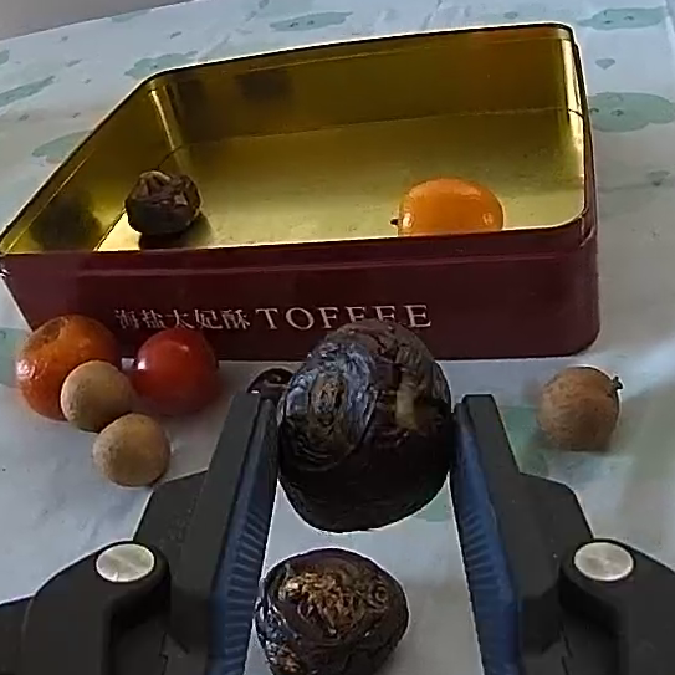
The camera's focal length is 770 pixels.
Q: Should a gripper that must stay clear of the dark wrinkled fruit seen at (364, 443) avoid moving right from the tomato seen at (175, 374), as seen by the camera?
1. yes
2. no
A: 1
Q: In the camera image, which one lacks the other on its right side: the dark wrinkled fruit seen at (364, 443) or the tomato seen at (175, 374)?
1. the tomato
2. the dark wrinkled fruit
A: 2
Q: In a camera frame with z pointing forward, is the z-offset from the tomato seen at (175, 374) to the dark wrinkled fruit seen at (364, 443) negative or positive?
1. negative
2. positive
A: 1
